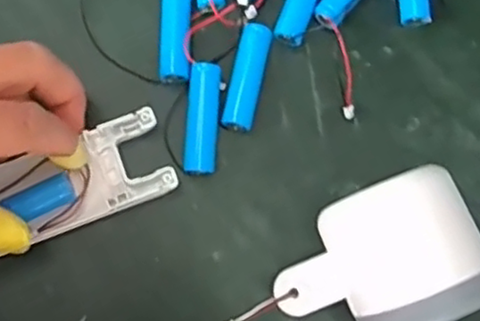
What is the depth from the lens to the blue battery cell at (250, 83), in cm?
31.5
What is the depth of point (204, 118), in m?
0.299
